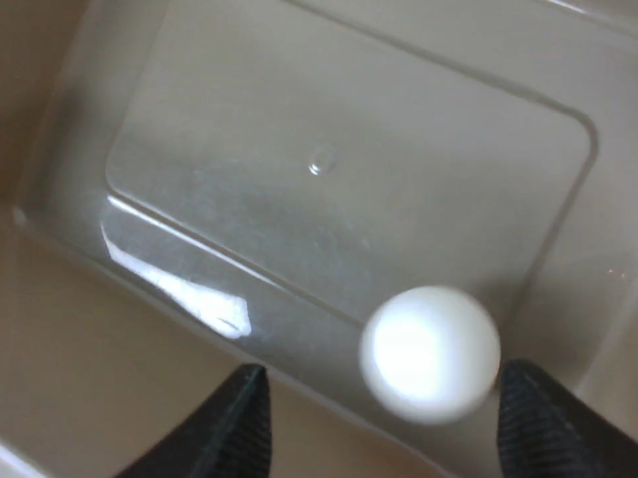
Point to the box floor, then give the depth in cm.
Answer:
(349, 166), 22.6 cm

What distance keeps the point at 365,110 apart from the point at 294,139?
30 mm

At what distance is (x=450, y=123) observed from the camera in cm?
21.3

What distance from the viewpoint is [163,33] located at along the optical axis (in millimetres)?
255

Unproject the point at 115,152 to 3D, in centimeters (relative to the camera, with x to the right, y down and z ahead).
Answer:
(-8.4, -3.6, 26.0)

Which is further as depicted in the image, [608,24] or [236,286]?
[236,286]

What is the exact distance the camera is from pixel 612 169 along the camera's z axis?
0.20m

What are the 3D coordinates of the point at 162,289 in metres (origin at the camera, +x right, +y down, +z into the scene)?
(-0.063, 0.021, 0.250)

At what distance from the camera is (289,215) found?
0.23 m

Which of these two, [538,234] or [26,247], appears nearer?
[538,234]

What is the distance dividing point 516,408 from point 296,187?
0.480 feet

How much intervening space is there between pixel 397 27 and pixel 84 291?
156 millimetres

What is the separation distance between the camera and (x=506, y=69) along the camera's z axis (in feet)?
0.68

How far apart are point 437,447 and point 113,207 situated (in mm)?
162

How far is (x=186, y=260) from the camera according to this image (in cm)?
24.7

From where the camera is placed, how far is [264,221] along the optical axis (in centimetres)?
23.6

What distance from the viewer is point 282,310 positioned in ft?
0.76

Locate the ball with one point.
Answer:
(430,353)

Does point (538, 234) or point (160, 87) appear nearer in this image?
point (538, 234)
